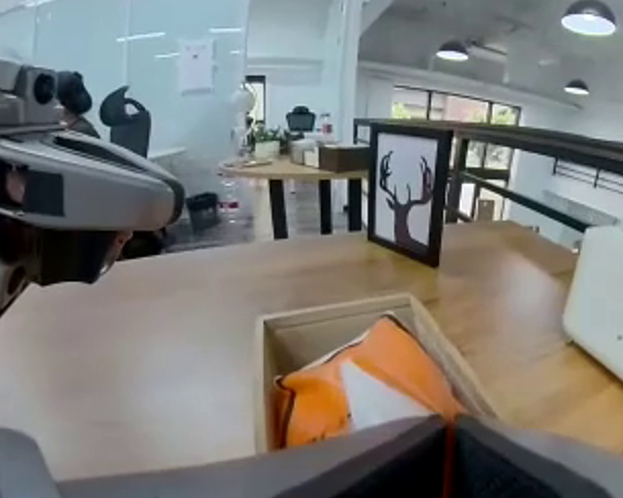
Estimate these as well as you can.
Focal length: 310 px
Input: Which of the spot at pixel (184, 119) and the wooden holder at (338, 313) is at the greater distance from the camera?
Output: the spot at pixel (184, 119)
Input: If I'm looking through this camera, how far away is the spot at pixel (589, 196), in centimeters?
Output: 495.0 cm
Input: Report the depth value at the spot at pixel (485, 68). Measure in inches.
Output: 203.8 in
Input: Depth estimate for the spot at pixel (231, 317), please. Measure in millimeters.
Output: 378 mm
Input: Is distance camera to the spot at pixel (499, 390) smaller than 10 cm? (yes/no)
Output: no
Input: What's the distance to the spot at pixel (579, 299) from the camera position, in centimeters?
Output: 22.3 cm
